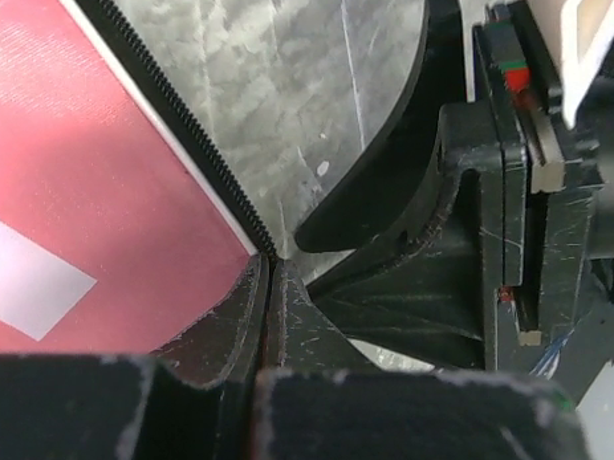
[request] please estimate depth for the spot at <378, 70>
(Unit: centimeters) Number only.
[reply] 26.1
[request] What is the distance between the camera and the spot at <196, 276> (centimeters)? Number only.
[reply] 21.1
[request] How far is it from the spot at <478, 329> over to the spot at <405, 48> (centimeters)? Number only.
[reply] 16.3
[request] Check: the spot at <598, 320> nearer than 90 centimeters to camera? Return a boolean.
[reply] true
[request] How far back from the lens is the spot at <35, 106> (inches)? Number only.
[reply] 7.3
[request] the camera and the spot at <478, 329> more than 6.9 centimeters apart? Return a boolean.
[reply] true
